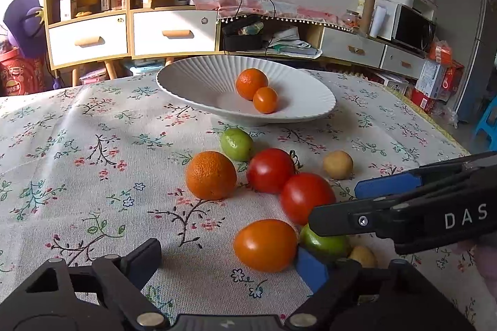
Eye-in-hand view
the depth move for the green fruit at column 235, row 144 to reach the orange tomato at column 265, row 245, relative to the camera, is closer
the depth move for the white ribbed plate at column 203, row 81 to reach the green fruit at column 235, row 144, relative to the camera, is closer
The vertical direction in the picture that takes the green fruit at column 235, row 144 to the orange tomato at column 265, row 245 is down.
Looking at the image, the white ribbed plate at column 203, row 81 is positioned relative to the green fruit at column 235, row 144 in this vertical direction: up.
